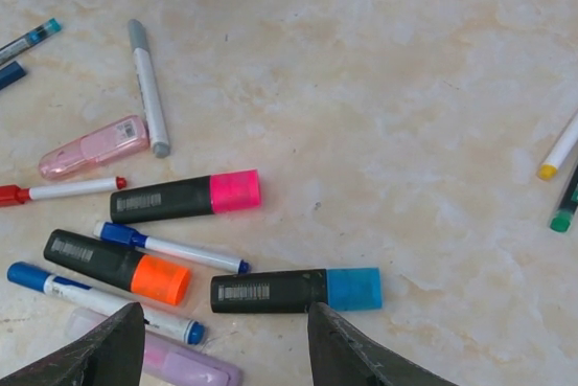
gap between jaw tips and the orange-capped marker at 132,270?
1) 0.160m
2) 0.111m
1
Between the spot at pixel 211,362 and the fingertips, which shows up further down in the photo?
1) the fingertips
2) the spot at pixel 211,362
2
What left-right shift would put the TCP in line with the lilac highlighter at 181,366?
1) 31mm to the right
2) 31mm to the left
2
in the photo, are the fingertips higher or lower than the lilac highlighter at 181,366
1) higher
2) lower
1
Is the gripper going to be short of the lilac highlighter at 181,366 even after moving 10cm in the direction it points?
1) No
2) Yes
1
